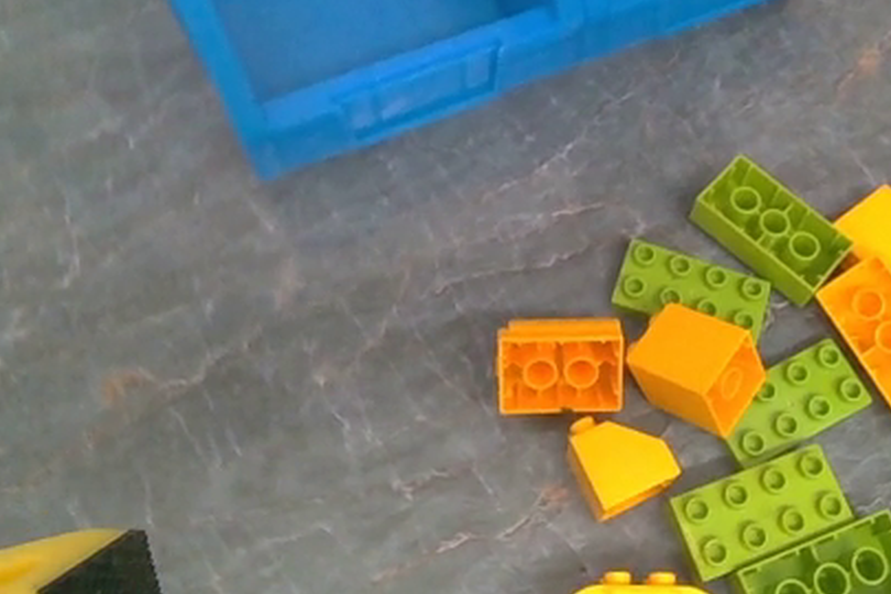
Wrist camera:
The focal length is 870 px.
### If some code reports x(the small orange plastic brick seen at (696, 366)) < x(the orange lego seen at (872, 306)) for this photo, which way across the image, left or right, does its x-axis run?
right

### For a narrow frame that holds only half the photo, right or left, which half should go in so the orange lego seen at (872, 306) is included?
right

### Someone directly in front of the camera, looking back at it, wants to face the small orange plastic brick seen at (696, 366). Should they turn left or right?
left

